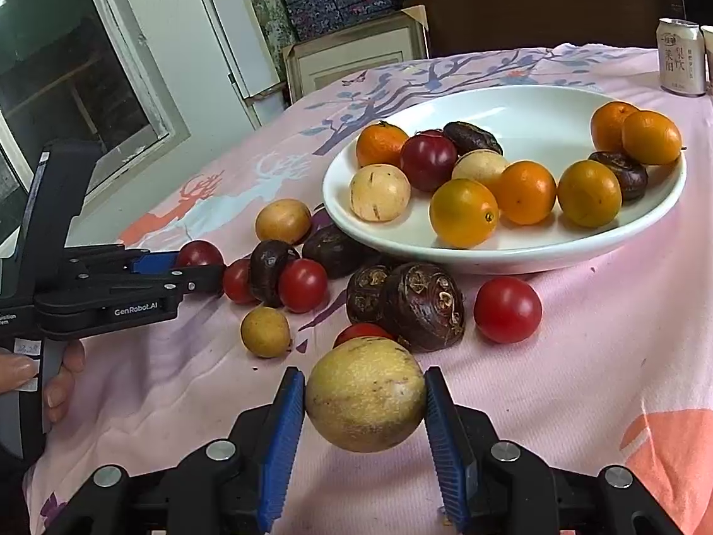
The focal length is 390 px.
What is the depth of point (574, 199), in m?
0.182
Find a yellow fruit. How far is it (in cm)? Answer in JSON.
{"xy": [365, 393], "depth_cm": 11.1}
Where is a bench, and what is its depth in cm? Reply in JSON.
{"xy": [677, 354], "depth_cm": 11.7}
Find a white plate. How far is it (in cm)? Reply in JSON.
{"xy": [645, 223], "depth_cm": 14.5}
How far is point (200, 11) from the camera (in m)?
1.155
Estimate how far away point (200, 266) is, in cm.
25.5
